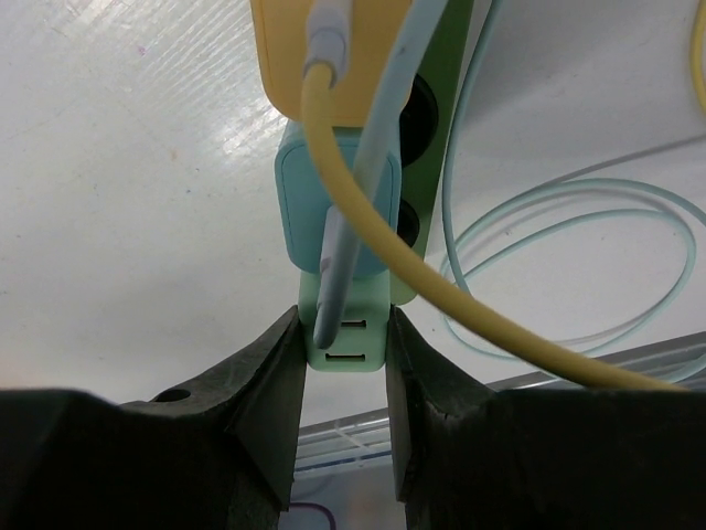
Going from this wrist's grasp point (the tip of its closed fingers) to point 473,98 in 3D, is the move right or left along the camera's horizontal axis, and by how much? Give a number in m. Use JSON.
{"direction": "right", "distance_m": 0.045}

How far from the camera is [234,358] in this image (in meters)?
0.097

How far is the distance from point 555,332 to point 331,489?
375mm

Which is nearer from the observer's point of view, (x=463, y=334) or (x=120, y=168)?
(x=120, y=168)

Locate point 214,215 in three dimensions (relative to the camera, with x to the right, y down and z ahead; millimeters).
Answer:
(-68, -22, 199)

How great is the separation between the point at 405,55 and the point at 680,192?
16.5cm

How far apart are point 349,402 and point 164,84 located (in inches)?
10.38

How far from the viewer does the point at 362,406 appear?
0.347 m

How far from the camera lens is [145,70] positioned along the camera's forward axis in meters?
0.149

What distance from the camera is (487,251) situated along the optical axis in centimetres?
21.0

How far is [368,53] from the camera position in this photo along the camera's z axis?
0.078 metres

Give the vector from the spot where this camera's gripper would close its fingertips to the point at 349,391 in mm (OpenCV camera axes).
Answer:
(-4, 78, 177)

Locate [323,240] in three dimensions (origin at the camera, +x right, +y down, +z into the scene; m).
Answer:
(-0.009, -0.005, 0.100)

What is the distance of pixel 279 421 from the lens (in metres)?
0.091

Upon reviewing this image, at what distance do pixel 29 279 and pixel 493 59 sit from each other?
261 millimetres

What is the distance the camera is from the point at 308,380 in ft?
1.039

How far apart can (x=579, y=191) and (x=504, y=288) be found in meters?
0.067

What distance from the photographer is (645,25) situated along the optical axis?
134mm

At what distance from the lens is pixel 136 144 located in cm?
17.2

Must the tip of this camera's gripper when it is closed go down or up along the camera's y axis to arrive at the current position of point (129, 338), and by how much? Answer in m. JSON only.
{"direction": "down", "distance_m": 0.031}

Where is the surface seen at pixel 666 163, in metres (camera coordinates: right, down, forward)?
(0.121, -0.039, 0.170)

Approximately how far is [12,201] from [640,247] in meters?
0.294

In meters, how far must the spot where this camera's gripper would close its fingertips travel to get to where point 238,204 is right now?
0.080

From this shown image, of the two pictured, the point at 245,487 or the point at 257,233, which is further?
the point at 257,233

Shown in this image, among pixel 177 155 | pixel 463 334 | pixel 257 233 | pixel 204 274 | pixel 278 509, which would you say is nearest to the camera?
pixel 278 509

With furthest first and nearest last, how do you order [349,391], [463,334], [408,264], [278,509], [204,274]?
[349,391] → [463,334] → [204,274] → [278,509] → [408,264]
